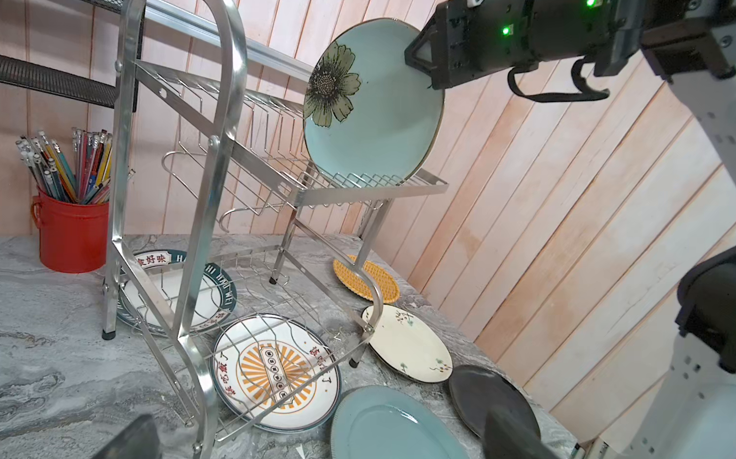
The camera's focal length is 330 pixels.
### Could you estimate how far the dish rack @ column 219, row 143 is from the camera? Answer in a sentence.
The dish rack @ column 219, row 143 lies at roughly 218 mm from the camera.

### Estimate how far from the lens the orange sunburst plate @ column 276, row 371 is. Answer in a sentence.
In camera coordinates, the orange sunburst plate @ column 276, row 371 has a depth of 474 mm.

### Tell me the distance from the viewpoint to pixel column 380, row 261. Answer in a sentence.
Relative to the camera, pixel column 380, row 261 sits at a depth of 984 mm.

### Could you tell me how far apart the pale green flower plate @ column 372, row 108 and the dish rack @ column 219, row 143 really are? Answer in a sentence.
From the pale green flower plate @ column 372, row 108 to the dish rack @ column 219, row 143 it is 271 mm.

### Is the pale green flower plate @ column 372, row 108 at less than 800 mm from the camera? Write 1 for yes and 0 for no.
1

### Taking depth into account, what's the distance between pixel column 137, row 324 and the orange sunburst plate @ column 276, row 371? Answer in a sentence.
The distance of pixel column 137, row 324 from the orange sunburst plate @ column 276, row 371 is about 207 mm.

